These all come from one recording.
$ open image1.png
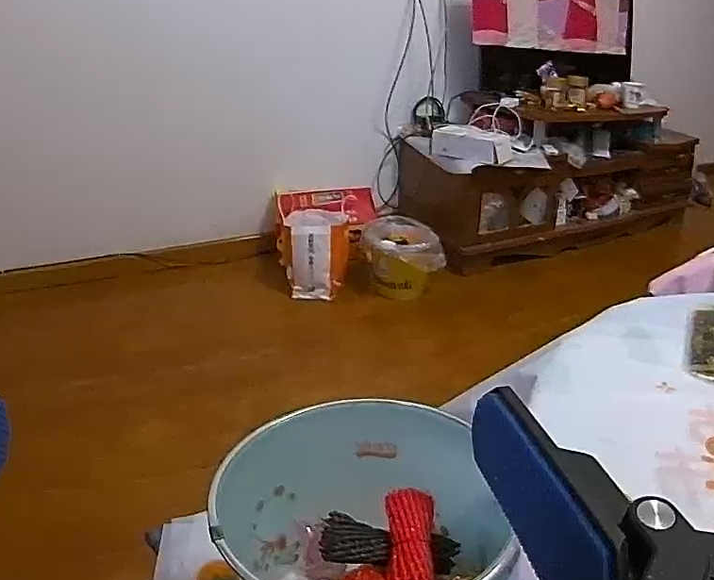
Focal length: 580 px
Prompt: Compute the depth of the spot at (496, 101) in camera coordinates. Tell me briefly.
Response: That's 2.09 meters.

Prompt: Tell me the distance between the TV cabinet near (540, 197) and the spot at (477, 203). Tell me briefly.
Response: Estimated: 0.32 meters.

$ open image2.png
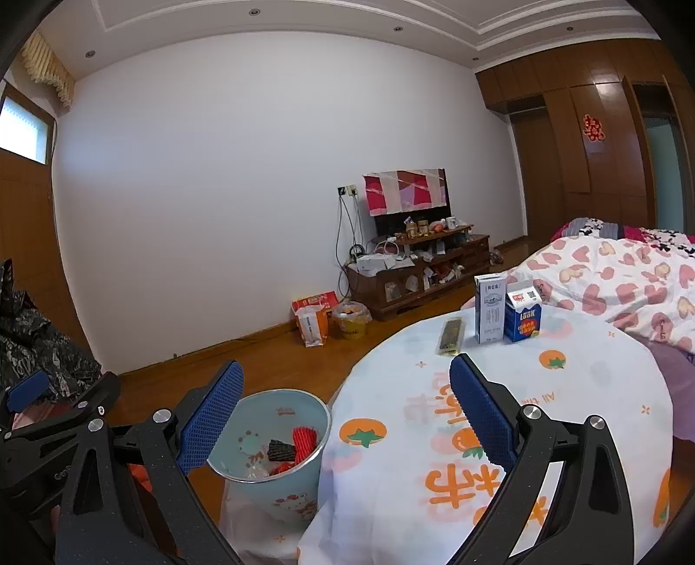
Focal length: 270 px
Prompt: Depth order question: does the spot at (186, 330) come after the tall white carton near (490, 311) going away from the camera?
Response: Yep

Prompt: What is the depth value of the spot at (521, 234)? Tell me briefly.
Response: Close to 3.61 meters.

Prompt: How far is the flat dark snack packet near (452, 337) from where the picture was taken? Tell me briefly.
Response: Depth: 0.50 meters.

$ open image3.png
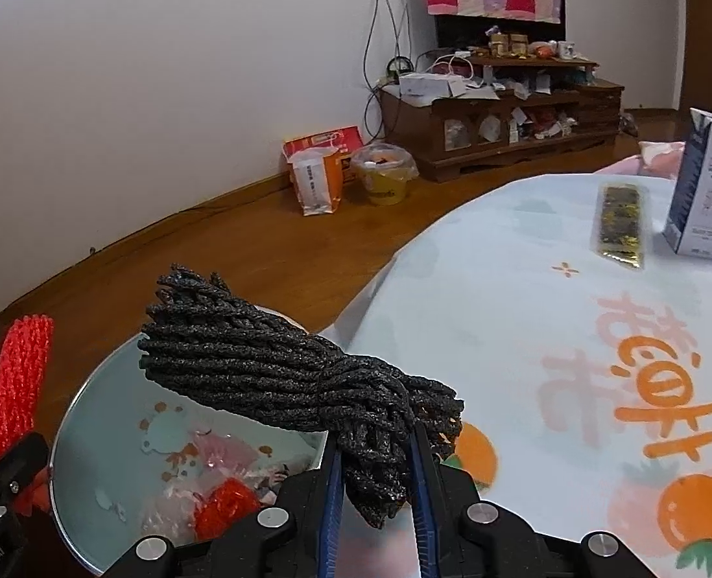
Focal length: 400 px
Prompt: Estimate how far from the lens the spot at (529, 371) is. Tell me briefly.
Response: Somewhere near 0.20 meters.

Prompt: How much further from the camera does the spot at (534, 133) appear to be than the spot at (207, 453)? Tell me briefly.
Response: Around 1.52 meters, I think.

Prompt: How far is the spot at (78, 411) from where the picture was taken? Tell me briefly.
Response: 0.25 meters, roughly.

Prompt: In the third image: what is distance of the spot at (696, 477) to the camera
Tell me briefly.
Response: Somewhere near 0.13 meters.

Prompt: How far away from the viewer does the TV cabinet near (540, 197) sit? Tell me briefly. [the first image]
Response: 2.12 meters, roughly.

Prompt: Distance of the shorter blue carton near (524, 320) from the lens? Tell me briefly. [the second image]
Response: Depth: 0.43 meters.

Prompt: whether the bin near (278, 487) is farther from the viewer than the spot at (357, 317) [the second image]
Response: Nope

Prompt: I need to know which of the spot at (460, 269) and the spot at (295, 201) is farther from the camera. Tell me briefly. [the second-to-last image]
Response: It would be the spot at (460, 269).

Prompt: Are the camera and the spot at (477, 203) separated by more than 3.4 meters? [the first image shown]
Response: Nope

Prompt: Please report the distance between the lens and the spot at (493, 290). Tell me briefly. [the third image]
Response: Looks like 0.26 meters.

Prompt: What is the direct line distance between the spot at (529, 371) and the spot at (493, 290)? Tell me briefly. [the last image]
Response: My estimate is 0.07 meters.

